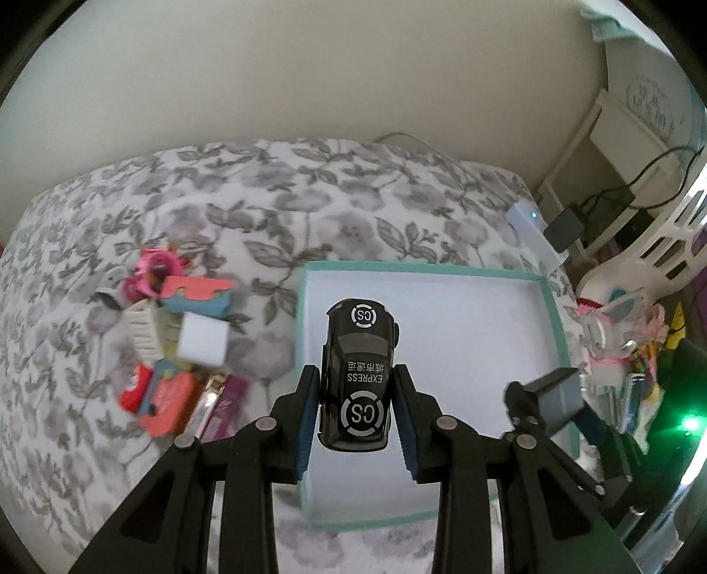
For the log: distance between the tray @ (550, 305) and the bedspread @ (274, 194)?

around 37.5 centimetres

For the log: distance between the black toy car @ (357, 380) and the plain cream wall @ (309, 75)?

around 43.7 centimetres

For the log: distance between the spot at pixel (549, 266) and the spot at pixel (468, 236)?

around 14.3 centimetres

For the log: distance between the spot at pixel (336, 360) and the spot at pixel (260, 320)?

around 16.1 centimetres

